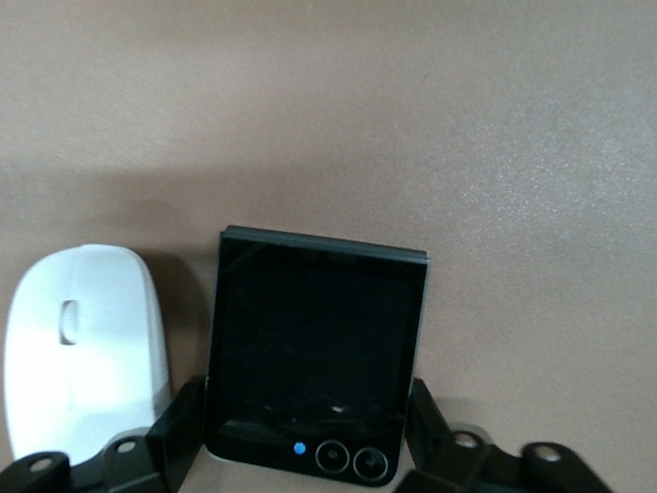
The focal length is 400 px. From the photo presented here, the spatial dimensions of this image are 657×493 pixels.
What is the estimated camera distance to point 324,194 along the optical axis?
14.7cm

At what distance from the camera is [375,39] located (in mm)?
143

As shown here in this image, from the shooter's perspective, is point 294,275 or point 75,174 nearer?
point 294,275

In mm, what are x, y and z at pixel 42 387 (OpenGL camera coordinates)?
(-97, -47, -133)

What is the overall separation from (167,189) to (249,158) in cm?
3.5

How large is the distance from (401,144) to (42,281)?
0.136m

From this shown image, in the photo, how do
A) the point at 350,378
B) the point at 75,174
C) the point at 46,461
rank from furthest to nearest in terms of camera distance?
the point at 75,174, the point at 350,378, the point at 46,461

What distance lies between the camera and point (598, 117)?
0.136m

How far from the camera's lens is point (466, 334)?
0.473 ft

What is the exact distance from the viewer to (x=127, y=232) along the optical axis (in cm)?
15.6

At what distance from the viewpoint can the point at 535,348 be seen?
142 millimetres

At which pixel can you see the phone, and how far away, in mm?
[313,354], 132 mm

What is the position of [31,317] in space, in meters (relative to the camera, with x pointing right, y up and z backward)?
(-0.102, -0.024, -0.134)

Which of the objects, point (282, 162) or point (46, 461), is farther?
point (282, 162)

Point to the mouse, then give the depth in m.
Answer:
(85, 350), 0.133 m

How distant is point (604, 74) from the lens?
0.135 m

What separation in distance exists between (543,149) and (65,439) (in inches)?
7.55

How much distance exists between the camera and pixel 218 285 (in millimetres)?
134
